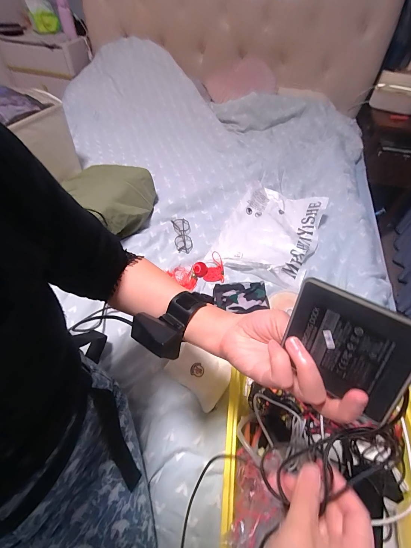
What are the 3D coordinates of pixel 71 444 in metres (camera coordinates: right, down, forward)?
(-0.182, 0.231, 0.361)

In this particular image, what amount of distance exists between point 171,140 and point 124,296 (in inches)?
44.59

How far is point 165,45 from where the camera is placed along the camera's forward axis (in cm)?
178.0

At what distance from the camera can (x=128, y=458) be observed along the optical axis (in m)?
0.42

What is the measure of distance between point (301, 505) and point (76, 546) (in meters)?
0.34

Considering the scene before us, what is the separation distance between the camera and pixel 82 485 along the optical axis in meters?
0.38

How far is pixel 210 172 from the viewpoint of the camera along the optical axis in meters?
1.10

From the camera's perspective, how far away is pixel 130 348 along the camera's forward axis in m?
0.59

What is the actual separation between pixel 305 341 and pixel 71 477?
36.8 centimetres

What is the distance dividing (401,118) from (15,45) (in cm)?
230.9

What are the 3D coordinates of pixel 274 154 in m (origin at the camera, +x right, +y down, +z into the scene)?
(0.304, -0.524, 1.174)

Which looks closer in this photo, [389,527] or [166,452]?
[389,527]

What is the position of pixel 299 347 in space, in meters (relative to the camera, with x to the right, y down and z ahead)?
(0.075, 0.059, 0.212)

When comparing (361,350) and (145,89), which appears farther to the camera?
(145,89)

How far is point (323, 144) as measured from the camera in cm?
114.9

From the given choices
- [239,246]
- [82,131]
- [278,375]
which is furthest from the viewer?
[82,131]

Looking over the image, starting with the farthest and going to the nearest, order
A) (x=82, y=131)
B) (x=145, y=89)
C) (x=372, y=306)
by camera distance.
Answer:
(x=145, y=89)
(x=82, y=131)
(x=372, y=306)

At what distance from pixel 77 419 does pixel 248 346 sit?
27.8 centimetres

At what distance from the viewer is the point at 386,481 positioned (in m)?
0.41

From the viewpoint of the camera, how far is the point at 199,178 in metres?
1.04

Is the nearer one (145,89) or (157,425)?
(157,425)

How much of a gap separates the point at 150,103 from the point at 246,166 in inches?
27.16

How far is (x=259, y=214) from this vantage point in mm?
888
